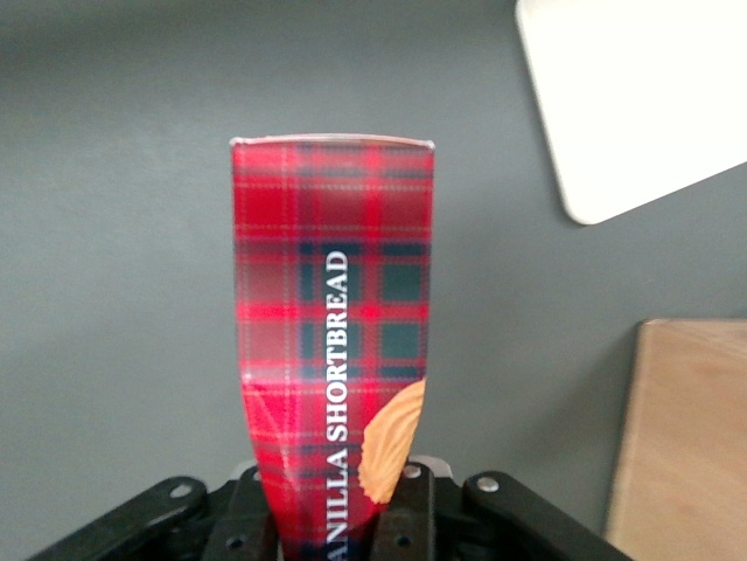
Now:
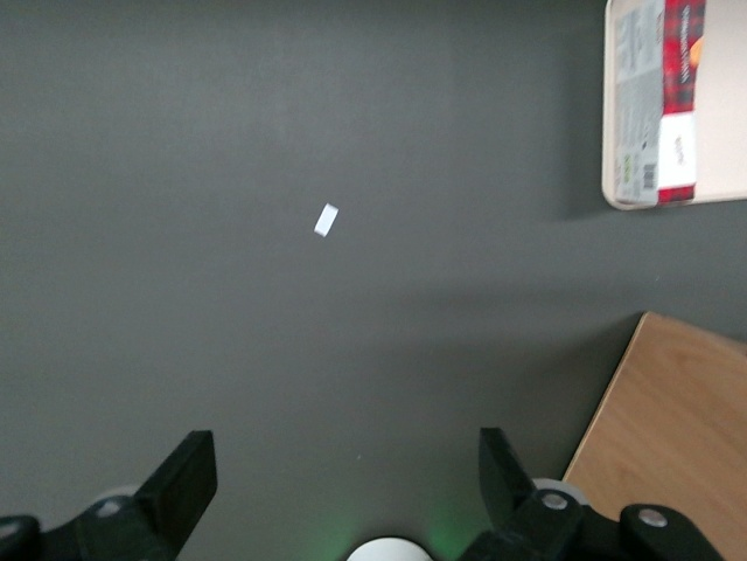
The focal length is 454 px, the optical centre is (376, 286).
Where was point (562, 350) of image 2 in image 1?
[572, 388]
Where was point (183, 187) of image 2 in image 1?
[80, 350]
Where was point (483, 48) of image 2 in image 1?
[398, 89]
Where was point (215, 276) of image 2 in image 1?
[155, 440]
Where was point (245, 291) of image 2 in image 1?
[199, 445]
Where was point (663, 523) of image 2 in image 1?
on the gripper
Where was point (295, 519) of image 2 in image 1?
out of view
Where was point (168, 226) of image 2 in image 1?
[75, 401]
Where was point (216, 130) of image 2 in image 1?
[101, 270]
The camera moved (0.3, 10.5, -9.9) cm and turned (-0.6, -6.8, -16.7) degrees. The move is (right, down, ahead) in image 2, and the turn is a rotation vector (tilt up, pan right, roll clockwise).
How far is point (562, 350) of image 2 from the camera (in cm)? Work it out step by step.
Match in image 1: (572, 388)
Lens distortion: small
Corrected for the turn = (572, 388) rotated by (0.6, 6.8, 16.7) degrees = (598, 451)
Parallax in y = 451 - 350 = 101 px
Pixels from centre = 451 - 286 = 165 px
Depth = (focal length * move down - pixels from centre * move ahead) / parallax = (454 * 10.5 - 165 * (-9.9)) / 101 = (4767 - (-1633.5)) / 101 = 6400.5 / 101 = 63.4 cm
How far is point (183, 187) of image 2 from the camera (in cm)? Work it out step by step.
Match in image 1: (80, 350)
Lens distortion: small
Corrected for the turn = (80, 350) rotated by (0.6, 6.8, 16.7) degrees = (146, 267)
Parallax in y = 267 - 187 = 80 px
Pixels from centre = 267 - 286 = -19 px
Depth = (focal length * move down - pixels from centre * move ahead) / parallax = (454 * 10.5 - (-19) * (-9.9)) / 80 = (4767 - 188.1) / 80 = 4578.9 / 80 = 57.2 cm
